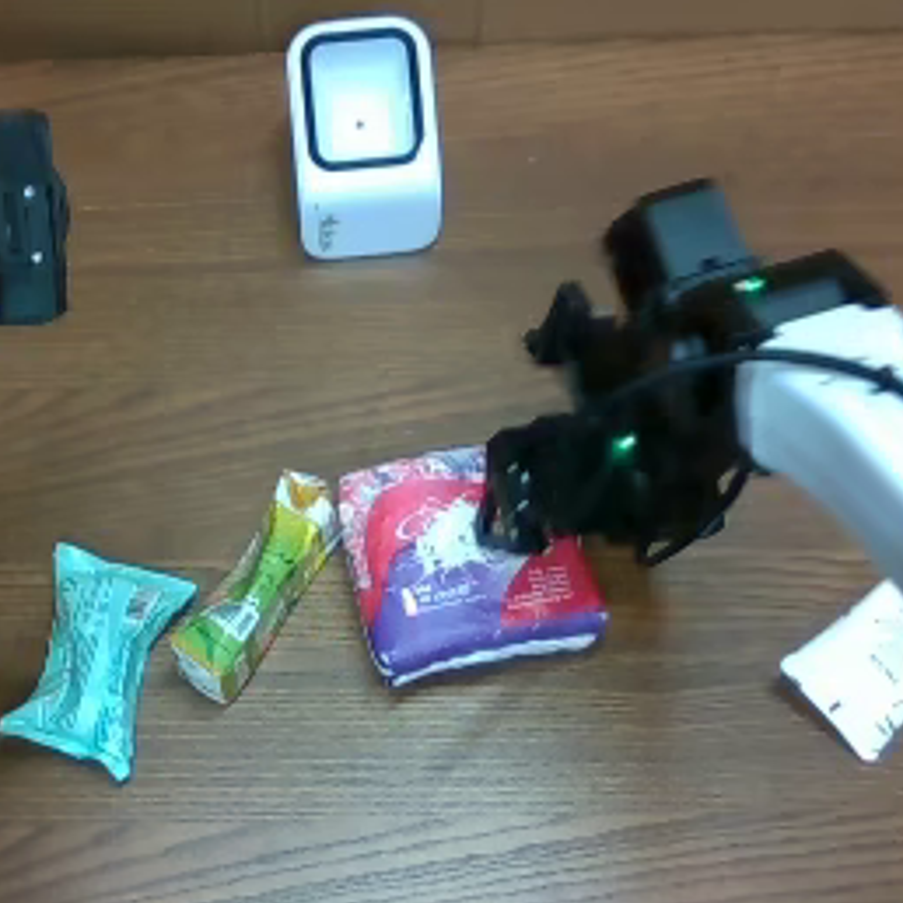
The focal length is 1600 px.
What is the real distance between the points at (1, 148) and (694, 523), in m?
0.44
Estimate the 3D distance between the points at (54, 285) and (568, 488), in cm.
35.5
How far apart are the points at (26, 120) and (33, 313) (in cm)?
6.2
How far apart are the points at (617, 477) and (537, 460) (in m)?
0.04
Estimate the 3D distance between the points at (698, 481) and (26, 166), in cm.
39.0
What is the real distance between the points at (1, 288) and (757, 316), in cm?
30.4
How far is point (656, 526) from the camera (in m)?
0.82
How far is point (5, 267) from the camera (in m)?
0.53
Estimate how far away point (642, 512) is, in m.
0.80
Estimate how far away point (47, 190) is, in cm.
52.4
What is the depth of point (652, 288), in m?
0.74
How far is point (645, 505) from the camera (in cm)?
79.6
